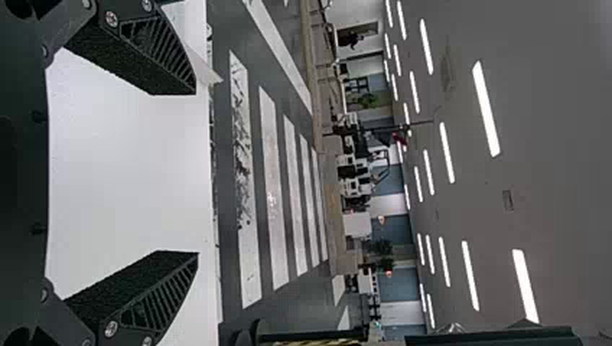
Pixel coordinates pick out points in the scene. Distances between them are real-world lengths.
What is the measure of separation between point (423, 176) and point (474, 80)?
18.138ft

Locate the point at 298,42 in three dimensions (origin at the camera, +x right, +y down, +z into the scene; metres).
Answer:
(-0.273, -2.735, 6.611)

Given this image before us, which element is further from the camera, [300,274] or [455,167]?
[455,167]

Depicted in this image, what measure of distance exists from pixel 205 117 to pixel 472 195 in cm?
540.2

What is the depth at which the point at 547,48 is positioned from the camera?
262.3cm

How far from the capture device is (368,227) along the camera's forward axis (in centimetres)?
914.0

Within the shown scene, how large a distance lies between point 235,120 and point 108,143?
7.972ft

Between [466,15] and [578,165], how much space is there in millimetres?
2911

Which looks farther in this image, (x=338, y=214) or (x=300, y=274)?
(x=338, y=214)

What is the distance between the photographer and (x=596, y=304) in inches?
96.77

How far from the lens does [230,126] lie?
2694mm

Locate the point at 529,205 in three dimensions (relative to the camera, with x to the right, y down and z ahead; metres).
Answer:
(2.323, 0.361, 3.314)

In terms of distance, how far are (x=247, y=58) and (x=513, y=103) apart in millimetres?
2909

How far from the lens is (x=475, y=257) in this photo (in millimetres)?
5510

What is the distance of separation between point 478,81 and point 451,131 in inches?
77.01

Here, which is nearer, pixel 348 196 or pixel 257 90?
pixel 257 90

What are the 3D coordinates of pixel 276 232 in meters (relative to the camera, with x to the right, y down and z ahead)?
(-0.386, 0.686, 3.510)

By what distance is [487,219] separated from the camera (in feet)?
15.40

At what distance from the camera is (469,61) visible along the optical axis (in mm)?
4543

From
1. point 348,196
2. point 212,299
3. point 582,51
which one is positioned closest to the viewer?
point 212,299

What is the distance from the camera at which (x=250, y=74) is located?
11.049 feet

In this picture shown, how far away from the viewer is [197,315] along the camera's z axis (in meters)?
0.61

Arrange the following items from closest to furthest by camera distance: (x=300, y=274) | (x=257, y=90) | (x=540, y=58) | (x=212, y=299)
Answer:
(x=212, y=299) → (x=540, y=58) → (x=257, y=90) → (x=300, y=274)
